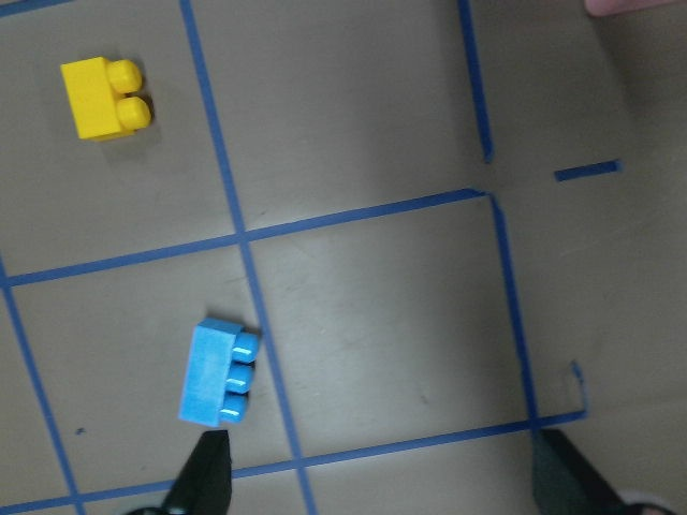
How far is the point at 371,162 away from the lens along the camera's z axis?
458 mm

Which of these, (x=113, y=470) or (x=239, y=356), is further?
(x=113, y=470)

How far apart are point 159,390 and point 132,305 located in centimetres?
9.0

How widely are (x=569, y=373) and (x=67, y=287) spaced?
0.50 metres

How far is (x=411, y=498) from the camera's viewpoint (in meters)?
0.51

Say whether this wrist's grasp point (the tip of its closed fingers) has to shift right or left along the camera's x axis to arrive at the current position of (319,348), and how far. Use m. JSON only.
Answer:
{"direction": "left", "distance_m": 0.039}

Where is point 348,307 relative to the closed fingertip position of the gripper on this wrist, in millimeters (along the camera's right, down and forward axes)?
(-10, -11, 321)

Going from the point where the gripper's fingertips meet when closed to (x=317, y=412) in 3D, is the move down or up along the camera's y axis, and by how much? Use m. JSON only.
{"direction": "down", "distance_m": 0.096}

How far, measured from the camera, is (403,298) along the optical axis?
47.8 centimetres

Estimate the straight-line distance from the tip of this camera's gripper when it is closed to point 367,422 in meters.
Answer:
0.36

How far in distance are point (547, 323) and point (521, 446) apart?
0.426ft

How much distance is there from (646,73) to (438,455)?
0.41 meters

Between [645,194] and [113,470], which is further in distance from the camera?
[113,470]

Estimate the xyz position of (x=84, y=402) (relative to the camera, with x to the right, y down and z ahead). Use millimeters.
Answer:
(-266, 145, 504)

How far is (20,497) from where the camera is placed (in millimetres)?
523

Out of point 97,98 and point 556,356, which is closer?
point 97,98

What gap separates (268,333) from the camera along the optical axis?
48.8 cm

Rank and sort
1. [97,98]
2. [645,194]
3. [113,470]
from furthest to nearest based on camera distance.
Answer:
1. [113,470]
2. [645,194]
3. [97,98]

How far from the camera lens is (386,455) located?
50.5 cm

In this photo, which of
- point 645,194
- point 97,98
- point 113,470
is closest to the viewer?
point 97,98

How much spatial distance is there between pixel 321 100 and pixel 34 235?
0.996 feet

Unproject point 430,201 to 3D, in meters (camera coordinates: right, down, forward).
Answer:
(0.079, -0.054, 0.462)

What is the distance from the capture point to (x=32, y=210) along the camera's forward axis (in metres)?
0.47

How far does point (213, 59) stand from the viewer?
17.59 inches

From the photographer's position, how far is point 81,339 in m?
0.49

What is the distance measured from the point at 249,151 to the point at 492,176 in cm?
22.4

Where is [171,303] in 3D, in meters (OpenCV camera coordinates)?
(-0.171, 0.042, 0.486)
